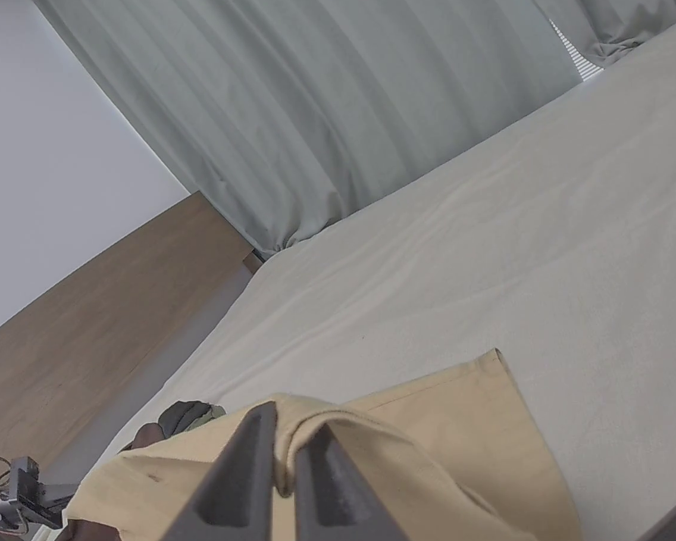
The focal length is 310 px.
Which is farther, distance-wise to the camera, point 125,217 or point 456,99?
point 125,217

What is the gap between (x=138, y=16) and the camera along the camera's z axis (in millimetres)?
864

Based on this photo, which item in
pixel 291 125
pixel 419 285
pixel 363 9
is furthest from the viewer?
pixel 291 125

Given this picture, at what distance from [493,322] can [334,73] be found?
0.914 meters

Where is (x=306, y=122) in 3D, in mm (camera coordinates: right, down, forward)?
(-103, -537, 1044)

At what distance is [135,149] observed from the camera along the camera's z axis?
46.97 inches

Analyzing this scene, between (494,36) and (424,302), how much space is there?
2.701 ft

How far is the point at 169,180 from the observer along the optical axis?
4.230 ft

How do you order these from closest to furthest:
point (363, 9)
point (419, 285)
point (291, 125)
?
point (419, 285) < point (363, 9) < point (291, 125)

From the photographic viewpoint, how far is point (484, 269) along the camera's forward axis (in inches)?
17.12

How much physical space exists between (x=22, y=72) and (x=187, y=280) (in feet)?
4.392

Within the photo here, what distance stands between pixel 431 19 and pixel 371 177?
55.9cm

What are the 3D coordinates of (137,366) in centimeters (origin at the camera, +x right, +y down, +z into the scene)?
(-64.5, 33.3, 86.0)

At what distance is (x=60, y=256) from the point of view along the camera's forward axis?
82.7 cm

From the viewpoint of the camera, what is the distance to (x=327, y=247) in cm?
102.4

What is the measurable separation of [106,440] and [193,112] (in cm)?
127.4

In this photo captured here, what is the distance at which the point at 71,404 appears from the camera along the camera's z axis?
661mm

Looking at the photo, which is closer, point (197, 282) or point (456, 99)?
point (456, 99)

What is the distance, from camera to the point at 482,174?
2.291 ft

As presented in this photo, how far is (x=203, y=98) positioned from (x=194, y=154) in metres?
0.272

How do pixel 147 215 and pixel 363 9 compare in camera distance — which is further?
pixel 147 215

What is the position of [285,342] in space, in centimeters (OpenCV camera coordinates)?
(-10.8, 15.2, 63.7)

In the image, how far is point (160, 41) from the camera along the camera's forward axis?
0.932 meters
